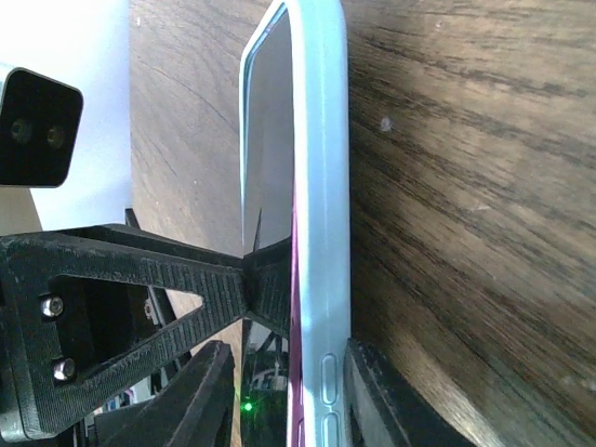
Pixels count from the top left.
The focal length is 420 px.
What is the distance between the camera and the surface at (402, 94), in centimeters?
9.9

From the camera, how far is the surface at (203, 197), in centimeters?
24.3

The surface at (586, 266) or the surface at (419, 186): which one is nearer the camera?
surface at (586, 266)

